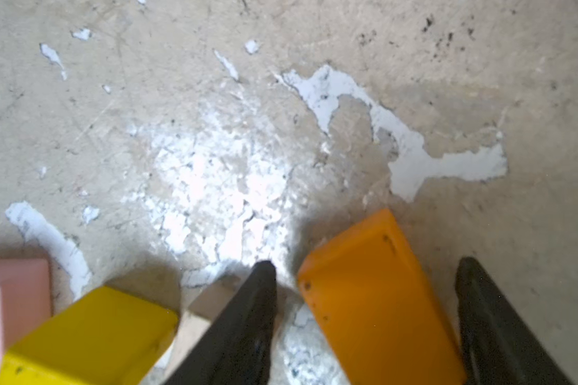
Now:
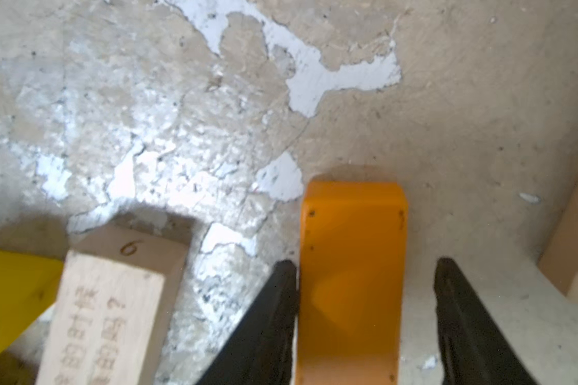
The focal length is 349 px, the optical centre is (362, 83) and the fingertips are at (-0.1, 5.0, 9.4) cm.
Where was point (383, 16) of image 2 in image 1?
[491, 107]
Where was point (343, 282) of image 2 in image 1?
out of view
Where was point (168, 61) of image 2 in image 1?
[282, 136]
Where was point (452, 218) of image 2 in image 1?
[560, 332]
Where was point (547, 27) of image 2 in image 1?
out of view
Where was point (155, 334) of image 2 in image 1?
out of view
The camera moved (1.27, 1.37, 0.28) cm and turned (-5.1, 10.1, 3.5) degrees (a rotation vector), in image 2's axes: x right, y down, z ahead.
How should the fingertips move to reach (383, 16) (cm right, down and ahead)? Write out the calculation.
Same point in image 1: (491, 107)
Lens distortion: small, but non-square pixels can throw off triangulation
Depth ~ 10.2 cm
Right of the camera ~ 0.6 cm
Down from the camera ~ -1.8 cm
Offset = (right, down, depth) - fingertips = (0.6, -1.8, 10.2) - (-0.1, 5.0, 9.4) = (0.7, -6.8, 0.8) cm
Is that point where the fingertips would close? no
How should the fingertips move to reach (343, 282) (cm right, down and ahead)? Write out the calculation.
Same point in image 1: out of view, so can't triangulate
Depth ~ 8.8 cm
Right of the camera ~ -0.5 cm
Down from the camera ~ 4.7 cm
Offset = (right, down, depth) - fingertips = (-0.5, 4.7, 8.8) - (-0.1, 5.0, 9.4) = (-0.4, -0.3, -0.6) cm
Is that point where the fingertips would close? yes
